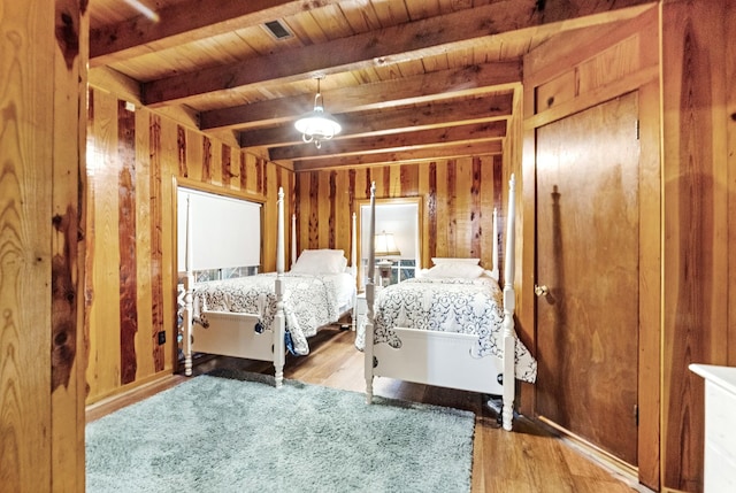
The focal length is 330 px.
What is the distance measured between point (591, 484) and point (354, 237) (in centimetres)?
368

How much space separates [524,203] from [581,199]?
14.4 inches

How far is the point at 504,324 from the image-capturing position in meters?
2.17

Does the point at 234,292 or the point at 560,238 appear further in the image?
the point at 234,292

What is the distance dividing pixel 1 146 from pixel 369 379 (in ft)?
7.49

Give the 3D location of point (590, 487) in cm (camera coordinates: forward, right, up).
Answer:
(163, 108, -117)

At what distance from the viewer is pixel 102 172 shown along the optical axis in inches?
98.6

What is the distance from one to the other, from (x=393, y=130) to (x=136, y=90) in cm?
225

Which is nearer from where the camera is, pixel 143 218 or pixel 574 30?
pixel 574 30

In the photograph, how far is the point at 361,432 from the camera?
2.04 metres

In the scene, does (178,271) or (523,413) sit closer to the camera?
(523,413)

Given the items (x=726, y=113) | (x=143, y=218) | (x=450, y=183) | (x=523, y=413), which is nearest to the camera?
(x=726, y=113)

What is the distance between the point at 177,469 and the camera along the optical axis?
5.58ft

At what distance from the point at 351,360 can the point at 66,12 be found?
10.5ft

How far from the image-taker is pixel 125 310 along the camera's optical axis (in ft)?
8.79

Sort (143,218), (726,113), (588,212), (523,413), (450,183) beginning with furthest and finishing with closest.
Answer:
(450,183) → (143,218) → (523,413) → (588,212) → (726,113)

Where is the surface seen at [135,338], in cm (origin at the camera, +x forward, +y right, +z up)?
(274, -191, -75)

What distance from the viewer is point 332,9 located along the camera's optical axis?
1.91 metres

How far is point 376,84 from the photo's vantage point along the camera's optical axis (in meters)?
2.76

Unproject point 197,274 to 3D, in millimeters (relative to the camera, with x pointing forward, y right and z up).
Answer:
(3631, -1852, -299)

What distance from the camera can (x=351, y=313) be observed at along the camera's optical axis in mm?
4738

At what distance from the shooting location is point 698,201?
146 centimetres

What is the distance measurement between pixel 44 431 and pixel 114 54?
2280 mm
